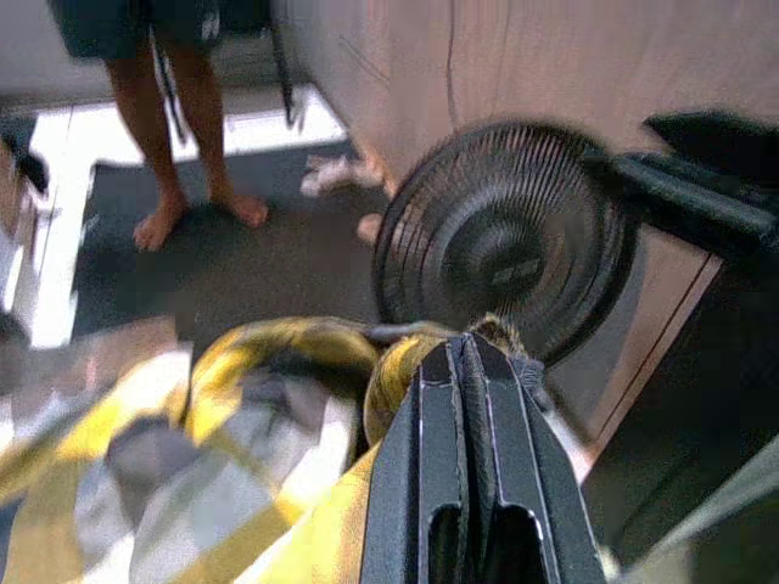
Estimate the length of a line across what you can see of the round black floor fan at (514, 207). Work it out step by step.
Physical size ≈ 21.4 cm
Edge pixels: (489, 310), (536, 123)
Apparent size = √((536 − 489)² + (310 − 123)²) = 193 px
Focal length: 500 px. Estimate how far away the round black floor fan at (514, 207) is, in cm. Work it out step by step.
Distance = focal length × physical size / apparent size = 500 × 21.4 / 193 = 55.4 cm
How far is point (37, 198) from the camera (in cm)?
117.6
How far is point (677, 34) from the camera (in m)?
0.552
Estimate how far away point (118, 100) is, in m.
1.046
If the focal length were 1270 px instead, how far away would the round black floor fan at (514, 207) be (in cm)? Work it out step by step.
Distance = focal length × physical size / apparent size = 1270 × 21.4 / 193 = 140.8 cm
